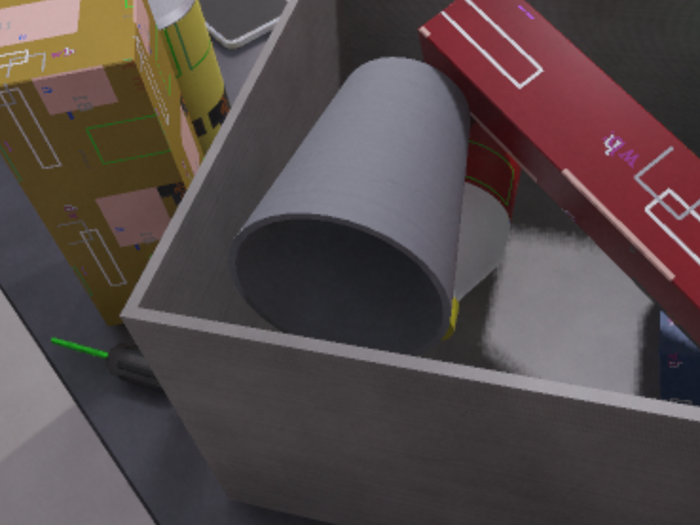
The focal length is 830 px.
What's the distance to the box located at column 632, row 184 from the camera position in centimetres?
It's about 32.2 cm away.
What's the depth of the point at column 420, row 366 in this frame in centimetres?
I'd estimate 27.8 cm.
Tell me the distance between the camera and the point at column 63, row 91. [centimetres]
About 37.4 cm.
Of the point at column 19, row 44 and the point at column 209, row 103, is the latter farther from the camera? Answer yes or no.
Yes
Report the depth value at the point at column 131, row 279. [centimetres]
The point at column 131, row 279 sits about 48.4 cm away.
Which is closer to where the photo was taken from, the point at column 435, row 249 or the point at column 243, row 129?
It looks like the point at column 435, row 249 is nearer.
